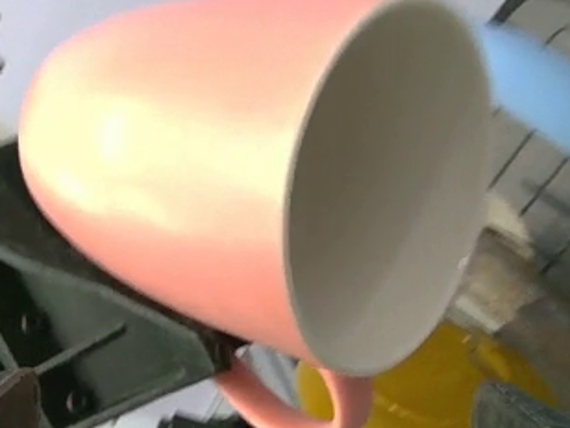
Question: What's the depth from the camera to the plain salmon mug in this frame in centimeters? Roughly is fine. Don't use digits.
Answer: Fifteen centimetres.

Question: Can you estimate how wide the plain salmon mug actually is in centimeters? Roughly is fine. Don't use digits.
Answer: Ten centimetres.

